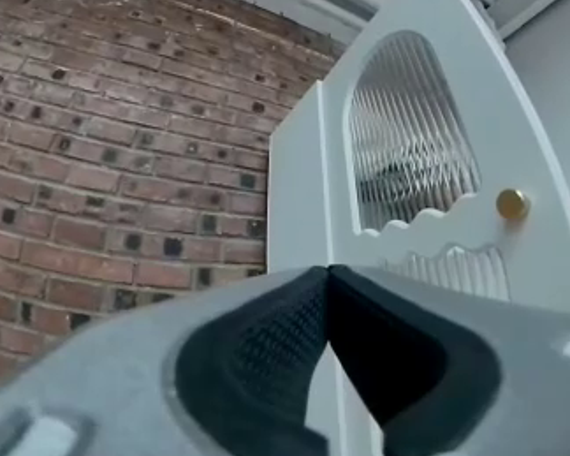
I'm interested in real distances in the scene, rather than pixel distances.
the point at column 361, row 233 → the point at column 475, row 73 length - 22.4 cm.
the point at column 257, row 266 → the point at column 201, row 173 length - 25.9 cm.
the point at column 416, row 323 → the point at column 317, row 171 length - 38.1 cm.
estimated depth of the point at column 361, row 233 - 32.9 cm.
